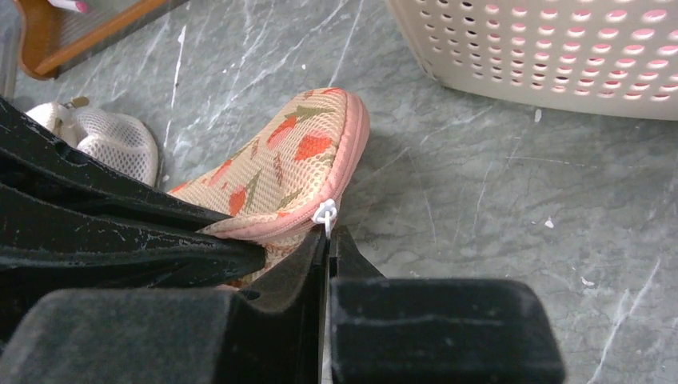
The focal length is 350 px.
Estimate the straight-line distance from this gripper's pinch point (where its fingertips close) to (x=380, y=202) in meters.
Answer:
0.102

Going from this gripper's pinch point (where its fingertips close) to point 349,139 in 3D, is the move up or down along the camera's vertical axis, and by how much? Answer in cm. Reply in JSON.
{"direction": "up", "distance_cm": 4.0}

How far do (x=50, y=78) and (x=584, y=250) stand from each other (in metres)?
0.655

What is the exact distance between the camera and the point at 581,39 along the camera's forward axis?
0.435ft

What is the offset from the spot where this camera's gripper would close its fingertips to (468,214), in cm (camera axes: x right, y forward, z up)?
(8.4, 7.0, 0.4)

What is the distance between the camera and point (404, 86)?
257 mm

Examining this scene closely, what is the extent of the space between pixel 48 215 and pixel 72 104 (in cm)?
33.5

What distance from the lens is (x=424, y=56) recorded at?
0.666 feet

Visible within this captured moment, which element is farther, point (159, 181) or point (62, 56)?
point (62, 56)

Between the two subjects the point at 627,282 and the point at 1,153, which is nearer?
the point at 1,153

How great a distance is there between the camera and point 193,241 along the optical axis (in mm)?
123

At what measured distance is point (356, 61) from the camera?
279 mm

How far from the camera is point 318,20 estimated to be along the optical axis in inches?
11.99

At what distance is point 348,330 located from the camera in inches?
1.22

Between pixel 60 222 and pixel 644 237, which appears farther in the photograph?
pixel 644 237

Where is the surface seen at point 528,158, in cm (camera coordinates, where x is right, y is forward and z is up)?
(11.3, 21.2, 2.0)

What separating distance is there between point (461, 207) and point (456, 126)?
5.5 cm

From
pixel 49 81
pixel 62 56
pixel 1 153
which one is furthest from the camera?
pixel 49 81

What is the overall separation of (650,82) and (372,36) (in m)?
0.187

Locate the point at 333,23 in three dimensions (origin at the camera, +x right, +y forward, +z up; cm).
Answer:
(-1.0, 29.7, 14.3)

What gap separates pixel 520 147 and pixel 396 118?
0.086m

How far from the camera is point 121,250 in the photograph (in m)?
0.101

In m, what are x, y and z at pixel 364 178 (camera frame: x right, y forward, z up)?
(0.014, 0.254, 0.009)

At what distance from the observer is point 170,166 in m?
0.345

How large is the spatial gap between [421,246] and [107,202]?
0.176 metres

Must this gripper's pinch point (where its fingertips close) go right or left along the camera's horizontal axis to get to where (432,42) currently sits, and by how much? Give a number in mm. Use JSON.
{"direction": "right", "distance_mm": 52}

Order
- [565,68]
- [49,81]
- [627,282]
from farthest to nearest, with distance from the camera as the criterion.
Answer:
[49,81] > [627,282] > [565,68]
